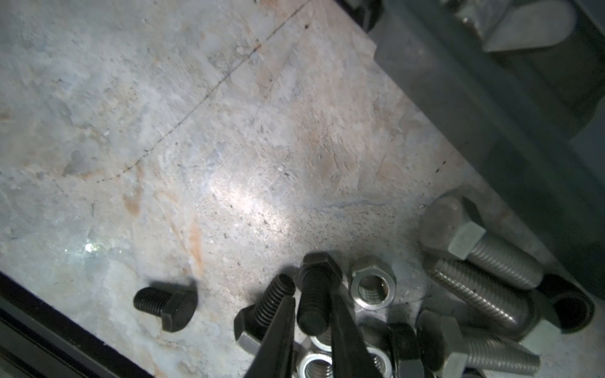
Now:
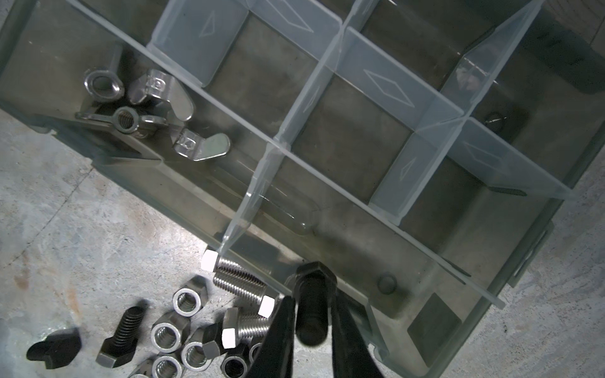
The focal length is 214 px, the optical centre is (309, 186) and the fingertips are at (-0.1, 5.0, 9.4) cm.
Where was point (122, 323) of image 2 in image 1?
[271, 295]
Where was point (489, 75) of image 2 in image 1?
out of view
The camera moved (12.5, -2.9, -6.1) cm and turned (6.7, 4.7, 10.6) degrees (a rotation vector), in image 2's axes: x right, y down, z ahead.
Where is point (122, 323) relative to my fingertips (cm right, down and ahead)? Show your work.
Match in image 1: (271, 295)
Lens distortion: small
With the camera's turn undone = (271, 295) rotated by (-6.7, -4.7, -10.6) degrees = (274, 338)
Parallax in x = 274 - 122 = 152 px
Pixels from centre = 274 - 309 = -35 px
Depth = (focal length * move right - pixels from centre * move ahead) / parallax = (214 * 12.5 - (-35) * (-6.1)) / 152 = (2675 - 213.5) / 152 = 2461.5 / 152 = 16.2 cm
Right of the camera: about -14.3 cm
Down from the camera: about 9.8 cm
Offset = (right, down, depth) - fingertips = (-14.3, 9.8, 16.2) - (-0.1, 5.0, 9.4) = (-14.2, 4.8, 6.8) cm
If I closed now, would that point be between the fingertips? no
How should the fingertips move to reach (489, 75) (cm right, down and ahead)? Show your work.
Match in image 1: out of view, so can't triangulate
Depth by eye: about 10.5 cm
Right of the camera: about 8.8 cm
Down from the camera: about -5.1 cm
Offset = (right, down, depth) - fingertips = (8.8, -5.1, 10.5) - (-0.1, 5.0, 9.4) = (8.9, -10.1, 1.1) cm
If I closed now, would that point be between the fingertips? no
